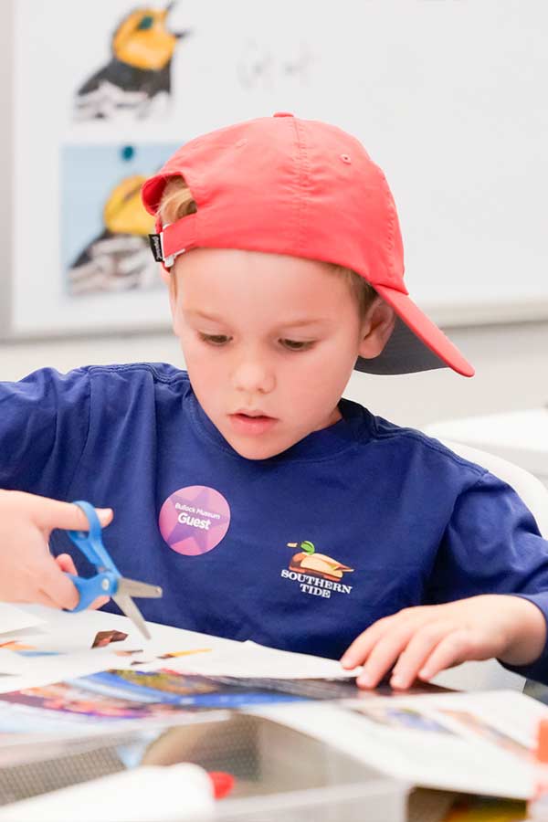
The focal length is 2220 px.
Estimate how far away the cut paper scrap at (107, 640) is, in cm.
132.8
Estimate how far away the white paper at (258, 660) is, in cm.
126.1
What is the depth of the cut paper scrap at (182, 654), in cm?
128.5
